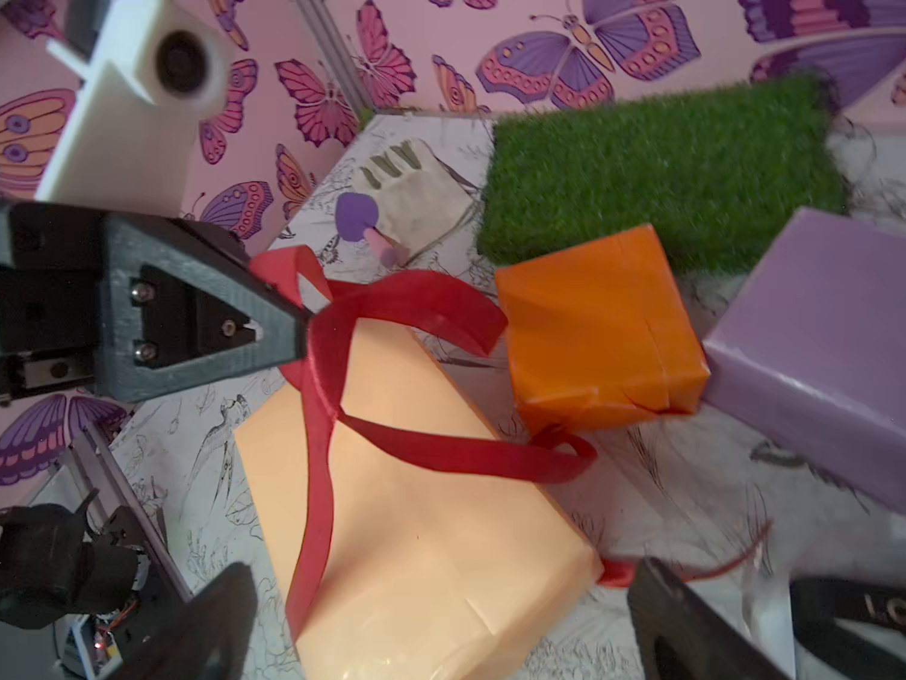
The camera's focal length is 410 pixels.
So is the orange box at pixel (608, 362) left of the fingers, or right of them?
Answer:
Right.
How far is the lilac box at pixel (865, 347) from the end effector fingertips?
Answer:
297 mm.
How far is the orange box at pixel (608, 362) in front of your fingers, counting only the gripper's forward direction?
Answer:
202 mm.
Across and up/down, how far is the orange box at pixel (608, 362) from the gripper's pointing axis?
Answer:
Right by 122 mm, then down by 50 mm.
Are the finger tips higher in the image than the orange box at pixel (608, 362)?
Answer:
No.
